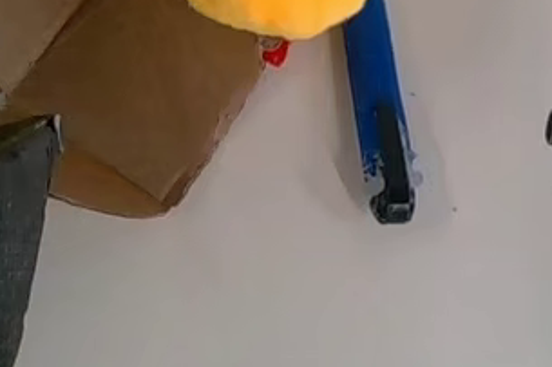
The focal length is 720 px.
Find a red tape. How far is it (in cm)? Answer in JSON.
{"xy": [276, 53], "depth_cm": 21.9}
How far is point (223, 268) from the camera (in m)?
0.201
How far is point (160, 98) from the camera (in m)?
0.190
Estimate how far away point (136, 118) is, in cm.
18.7
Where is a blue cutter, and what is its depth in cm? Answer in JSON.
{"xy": [375, 87], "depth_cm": 21.7}
